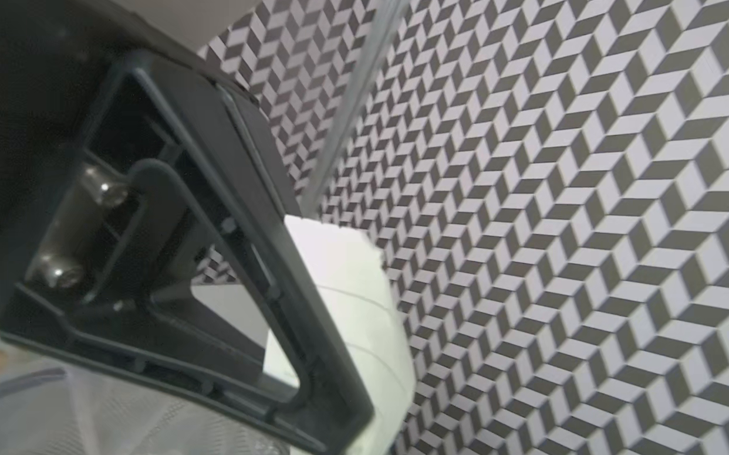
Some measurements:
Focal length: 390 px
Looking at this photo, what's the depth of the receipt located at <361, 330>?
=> Looks like 0.086m.
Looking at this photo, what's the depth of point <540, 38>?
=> Looks like 0.496m.
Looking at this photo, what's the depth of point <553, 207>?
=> Looks like 0.467m.
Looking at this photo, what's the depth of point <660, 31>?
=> Looks like 0.418m.
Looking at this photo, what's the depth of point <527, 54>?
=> Looks like 0.503m.
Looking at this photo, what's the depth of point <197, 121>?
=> Looks like 0.075m.
